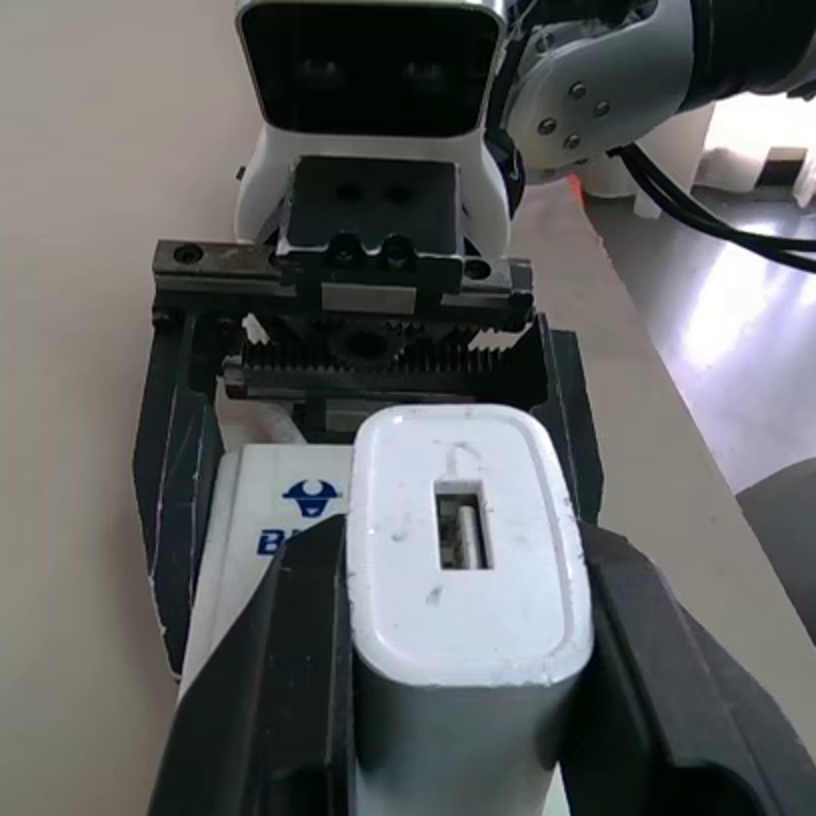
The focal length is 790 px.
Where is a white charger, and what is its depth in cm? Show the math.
Pixel: (467, 641)
Edge pixels: (355, 646), (593, 636)
Apparent size = √((593 - 355)² + (646 - 636)²) = 238 px
Actual size ≈ 2.2 cm
Depth = focal length · actual size / apparent size = 790 · 2.2 / 238 = 7.3 cm
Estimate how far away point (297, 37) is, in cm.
13.6
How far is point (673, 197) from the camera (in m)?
0.312
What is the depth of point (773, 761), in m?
0.062
